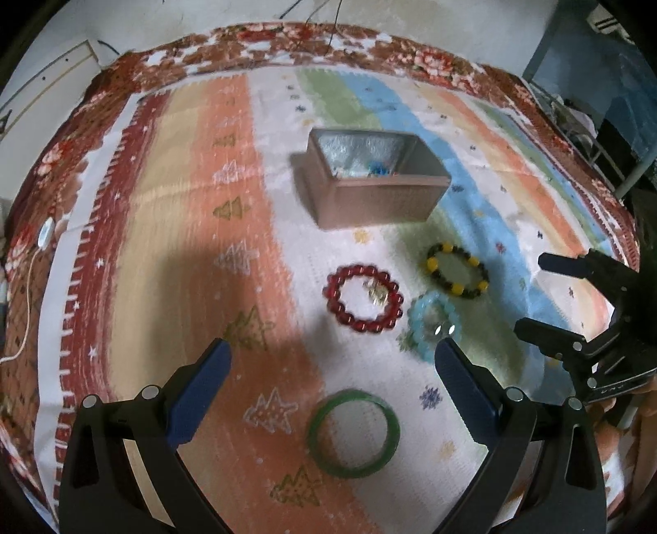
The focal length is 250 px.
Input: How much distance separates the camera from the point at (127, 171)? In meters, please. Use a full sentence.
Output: Measured from the camera, the point at (127, 171) is 0.260m away.
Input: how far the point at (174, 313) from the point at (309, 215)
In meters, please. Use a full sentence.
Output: The distance separating the point at (174, 313) and the point at (309, 215) is roughly 0.169m.
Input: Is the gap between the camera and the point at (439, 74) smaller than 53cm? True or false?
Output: False
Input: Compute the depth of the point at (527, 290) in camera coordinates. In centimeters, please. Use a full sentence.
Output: The point at (527, 290) has a depth from the camera of 26.7cm.
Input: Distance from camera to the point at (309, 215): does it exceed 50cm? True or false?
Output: False
